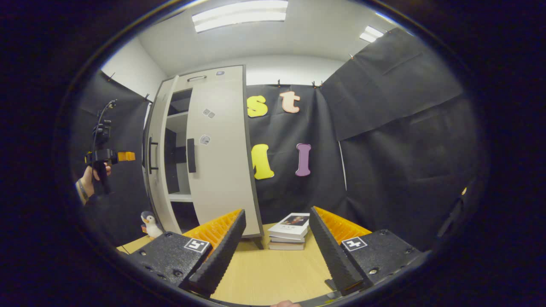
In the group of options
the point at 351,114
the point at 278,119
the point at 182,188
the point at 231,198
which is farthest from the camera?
the point at 278,119

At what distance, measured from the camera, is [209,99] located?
512 mm

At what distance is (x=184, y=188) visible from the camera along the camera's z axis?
0.718 metres

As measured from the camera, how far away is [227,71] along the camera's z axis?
21.78 inches

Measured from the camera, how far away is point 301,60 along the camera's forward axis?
1.404m

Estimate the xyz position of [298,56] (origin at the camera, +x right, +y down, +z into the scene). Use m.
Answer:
(0.352, -1.613, 1.426)

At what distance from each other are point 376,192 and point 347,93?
893 mm

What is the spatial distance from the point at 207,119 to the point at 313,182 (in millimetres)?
948

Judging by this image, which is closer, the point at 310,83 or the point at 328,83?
the point at 328,83

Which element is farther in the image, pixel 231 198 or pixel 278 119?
pixel 278 119

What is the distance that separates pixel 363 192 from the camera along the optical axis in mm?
864

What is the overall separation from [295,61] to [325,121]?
112.8 cm

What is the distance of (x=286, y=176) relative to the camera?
3.474ft

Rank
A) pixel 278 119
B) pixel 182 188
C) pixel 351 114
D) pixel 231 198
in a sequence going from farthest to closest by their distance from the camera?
1. pixel 278 119
2. pixel 351 114
3. pixel 182 188
4. pixel 231 198

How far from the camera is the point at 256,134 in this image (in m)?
1.060

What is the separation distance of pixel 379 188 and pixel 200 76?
135.5 cm

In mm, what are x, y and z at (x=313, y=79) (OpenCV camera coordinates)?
(465, -1010, 1302)

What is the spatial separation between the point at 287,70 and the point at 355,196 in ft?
5.443

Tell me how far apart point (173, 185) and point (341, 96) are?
1434 millimetres

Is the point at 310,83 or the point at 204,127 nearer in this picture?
the point at 204,127

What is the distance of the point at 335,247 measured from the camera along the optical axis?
6.7cm

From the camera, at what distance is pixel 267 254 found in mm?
522

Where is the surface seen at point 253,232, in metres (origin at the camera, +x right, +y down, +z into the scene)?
(-0.086, 0.361, 0.487)
